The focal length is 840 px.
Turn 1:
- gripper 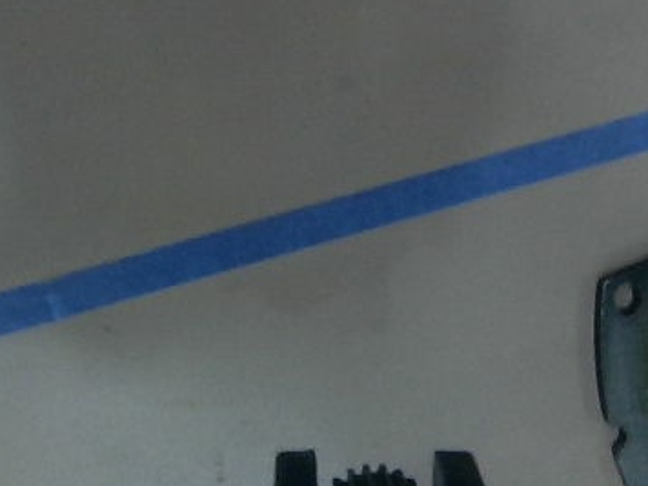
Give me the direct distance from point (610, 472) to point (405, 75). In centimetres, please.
12.4 centimeters

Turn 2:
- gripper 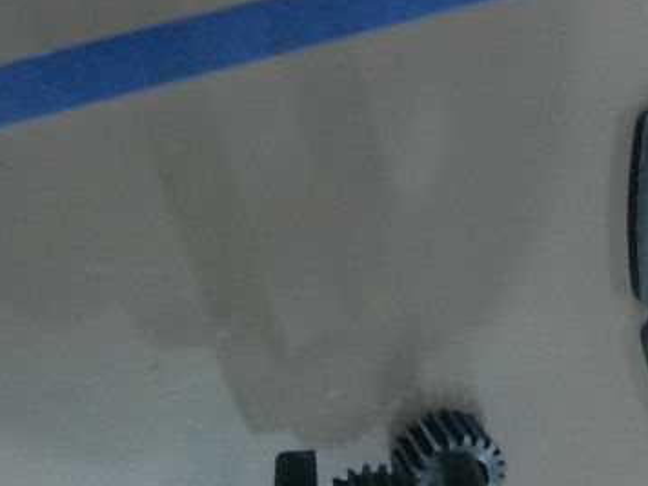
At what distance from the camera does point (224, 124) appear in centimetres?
14.8 centimeters

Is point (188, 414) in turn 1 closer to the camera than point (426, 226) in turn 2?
no

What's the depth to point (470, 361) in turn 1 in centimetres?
21.5 centimeters

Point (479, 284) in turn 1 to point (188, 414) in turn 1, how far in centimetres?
7.7 centimeters

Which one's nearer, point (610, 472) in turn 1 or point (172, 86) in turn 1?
point (172, 86) in turn 1

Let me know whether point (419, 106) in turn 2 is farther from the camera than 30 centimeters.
no

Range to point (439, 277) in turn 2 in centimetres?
17.0 centimeters

